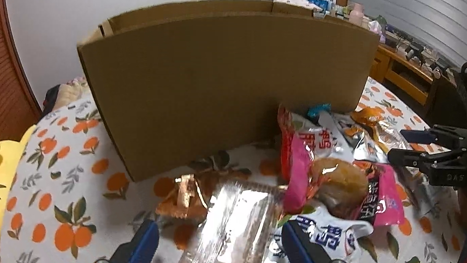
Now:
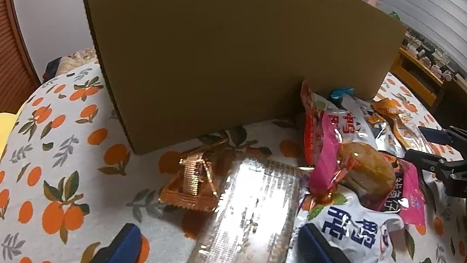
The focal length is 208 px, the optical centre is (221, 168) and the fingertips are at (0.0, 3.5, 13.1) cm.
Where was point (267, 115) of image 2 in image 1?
[248, 138]
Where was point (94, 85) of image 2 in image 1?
[94, 118]
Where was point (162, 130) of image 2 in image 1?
[154, 160]
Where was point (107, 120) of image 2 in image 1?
[108, 151]
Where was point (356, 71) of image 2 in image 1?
[330, 87]
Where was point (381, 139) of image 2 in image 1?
[360, 148]
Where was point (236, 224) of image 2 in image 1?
[216, 236]
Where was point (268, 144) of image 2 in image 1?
[248, 165]
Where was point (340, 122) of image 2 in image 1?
[316, 139]
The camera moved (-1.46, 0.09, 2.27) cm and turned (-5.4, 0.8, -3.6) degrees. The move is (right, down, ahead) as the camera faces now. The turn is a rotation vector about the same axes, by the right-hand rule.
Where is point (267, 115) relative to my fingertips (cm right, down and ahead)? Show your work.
Match in image 1: (248, 138)
Lens distortion: too large to triangulate
Estimated depth ≈ 17.1 cm
Right of the camera ≈ 4.0 cm
Down from the camera ≈ -4.5 cm
Offset = (right, down, depth) - fingertips = (4.0, -4.5, 17.1) - (0.0, 3.5, 13.1) = (4.0, -8.0, 4.0) cm
Between the fingers? no
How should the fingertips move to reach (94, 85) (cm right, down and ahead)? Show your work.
Match in image 1: (94, 118)
Lens distortion: too large to triangulate
Estimated depth ≈ 21.4 cm
Right of the camera ≈ -16.1 cm
Down from the camera ≈ -10.5 cm
Offset = (right, down, depth) - fingertips = (-16.1, -10.5, 21.4) - (0.0, 3.5, 13.1) = (-16.1, -14.0, 8.3) cm
Between the fingers? no
